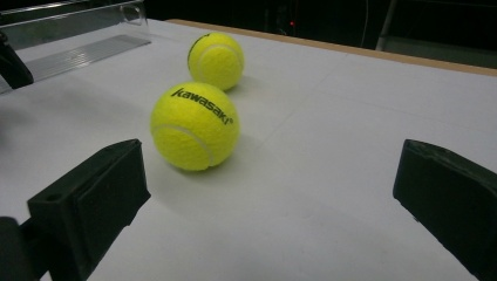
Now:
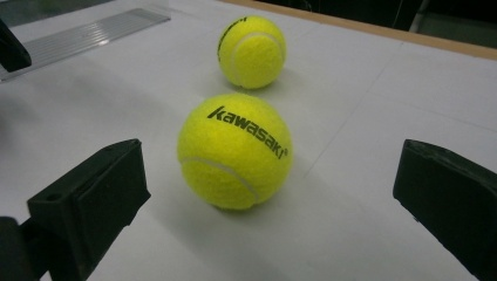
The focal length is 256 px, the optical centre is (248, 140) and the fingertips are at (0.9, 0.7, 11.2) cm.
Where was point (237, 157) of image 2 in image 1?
[192, 121]
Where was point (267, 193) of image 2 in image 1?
[218, 152]
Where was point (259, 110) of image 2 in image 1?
[209, 90]
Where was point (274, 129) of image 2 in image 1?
[221, 103]
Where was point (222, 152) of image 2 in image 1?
[181, 118]
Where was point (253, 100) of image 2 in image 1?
[206, 84]
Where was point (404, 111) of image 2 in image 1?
[344, 103]
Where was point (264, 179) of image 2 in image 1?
[213, 139]
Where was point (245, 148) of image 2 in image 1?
[198, 114]
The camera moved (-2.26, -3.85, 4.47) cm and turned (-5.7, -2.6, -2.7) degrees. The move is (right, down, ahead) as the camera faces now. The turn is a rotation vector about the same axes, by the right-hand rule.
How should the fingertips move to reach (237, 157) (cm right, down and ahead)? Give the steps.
Match in image 1: (192, 121)
Lens distortion: small
Corrected for the turn = (192, 121) rotated by (5.7, 2.6, 2.7) degrees = (205, 93)
Disparity in y = 93 - 157 = -64 px
Pixels from centre = 93 - 140 = -47 px
Depth = (focal length × move down - pixels from centre × move ahead) / disparity = (256 × (-3.85) - (-47) × 4.47) / (-64) = (-985.6 - (-210.09)) / (-64) = -775.51 / (-64) = 12.1 cm
Right of the camera = (x - centre x) × depth / focal length = (237 - 248) × 12.1 / 256 = -0.5 cm
Down from the camera = (y - centre y) × depth / focal length = (157 - 140) × 12.1 / 256 = 0.8 cm
From the fingertips = (right, down, depth) - fingertips = (-0.5, 0.8, 12.1) - (0.9, 0.7, 11.2) = (-1.4, 0.1, 0.9) cm
If I closed now, would that point be between the fingertips? maybe
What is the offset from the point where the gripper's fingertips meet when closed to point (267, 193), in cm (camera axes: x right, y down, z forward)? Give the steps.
Match in image 1: (218, 152)
Lens distortion: small
Corrected for the turn = (218, 152) rotated by (5.7, 2.6, 2.7) degrees = (230, 125)
Disparity in y = 125 - 193 = -68 px
Pixels from centre = 125 - 140 = -15 px
Depth = (focal length × move down - pixels from centre × move ahead) / disparity = (256 × (-3.85) - (-15) × 4.47) / (-68) = (-985.6 - (-67.05)) / (-68) = -918.55 / (-68) = 13.5 cm
Right of the camera = (x - centre x) × depth / focal length = (267 - 248) × 13.5 / 256 = 1.0 cm
Down from the camera = (y - centre y) × depth / focal length = (193 - 140) × 13.5 / 256 = 2.8 cm
From the fingertips = (right, down, depth) - fingertips = (1.0, 2.8, 13.5) - (0.9, 0.7, 11.2) = (0.1, 2.1, 2.3) cm
If I closed now, would that point be between the fingertips? no
